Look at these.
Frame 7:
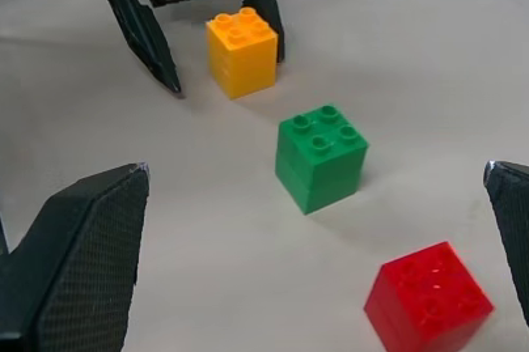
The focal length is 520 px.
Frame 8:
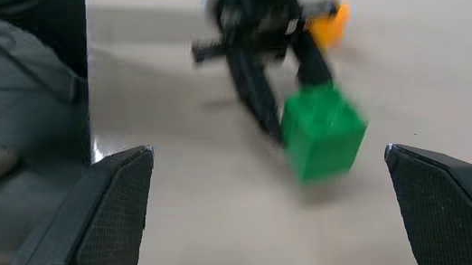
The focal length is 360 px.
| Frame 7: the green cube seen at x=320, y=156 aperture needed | 2 inches |
